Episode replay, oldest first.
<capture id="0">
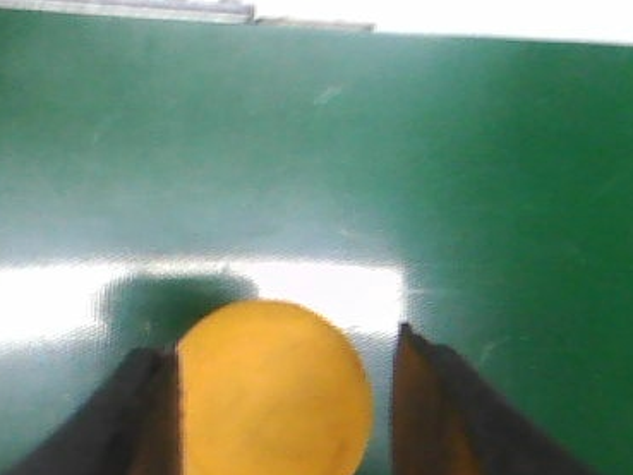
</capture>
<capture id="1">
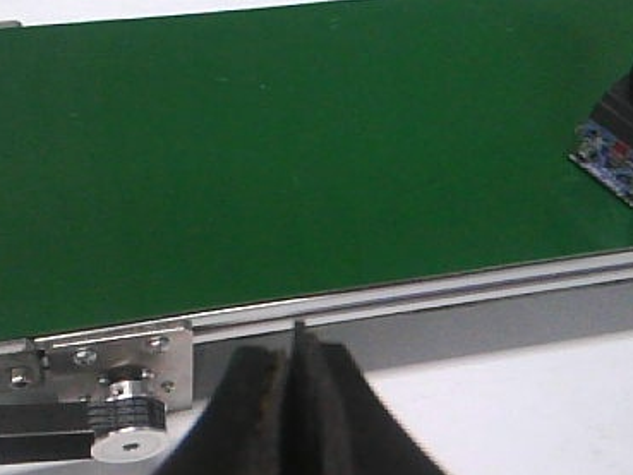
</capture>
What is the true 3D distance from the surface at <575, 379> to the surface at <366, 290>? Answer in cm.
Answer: 11.8 centimetres.
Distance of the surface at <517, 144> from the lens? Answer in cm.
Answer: 34.1 centimetres.
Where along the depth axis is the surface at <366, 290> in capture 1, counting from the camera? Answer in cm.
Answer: 30.0 centimetres.
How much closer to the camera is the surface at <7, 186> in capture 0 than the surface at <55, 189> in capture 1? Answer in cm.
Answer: 9.9 centimetres.
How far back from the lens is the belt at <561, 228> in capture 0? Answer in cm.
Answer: 23.3 centimetres.
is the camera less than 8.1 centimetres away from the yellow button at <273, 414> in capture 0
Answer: No.
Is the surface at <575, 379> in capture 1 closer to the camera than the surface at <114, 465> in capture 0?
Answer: No.
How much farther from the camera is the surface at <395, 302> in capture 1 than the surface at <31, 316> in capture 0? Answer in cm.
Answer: 9.6 centimetres.
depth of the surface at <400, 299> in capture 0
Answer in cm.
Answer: 22.6 centimetres.
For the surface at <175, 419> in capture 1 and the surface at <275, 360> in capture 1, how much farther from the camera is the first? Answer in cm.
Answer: 22.0 centimetres.
